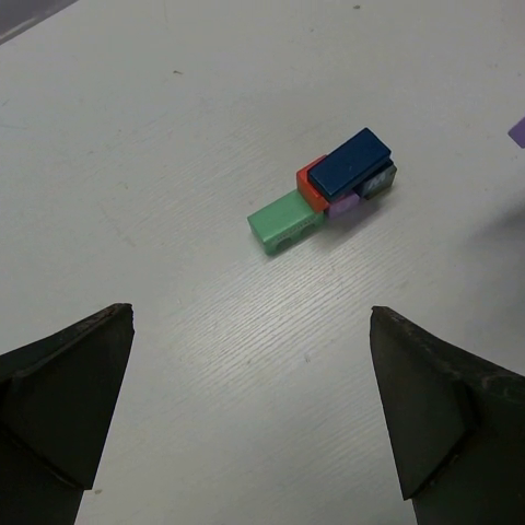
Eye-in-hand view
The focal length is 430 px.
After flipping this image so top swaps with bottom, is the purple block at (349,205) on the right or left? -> right
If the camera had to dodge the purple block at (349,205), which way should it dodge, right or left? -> left
